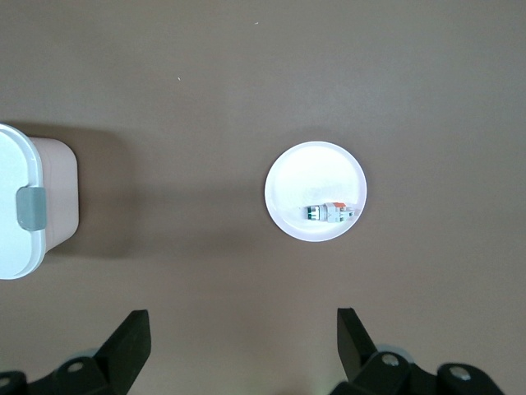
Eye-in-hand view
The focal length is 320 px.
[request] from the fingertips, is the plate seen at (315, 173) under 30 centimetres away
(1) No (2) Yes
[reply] (1)
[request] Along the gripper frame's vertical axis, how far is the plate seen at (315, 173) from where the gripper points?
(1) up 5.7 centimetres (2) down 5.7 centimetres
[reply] (1)
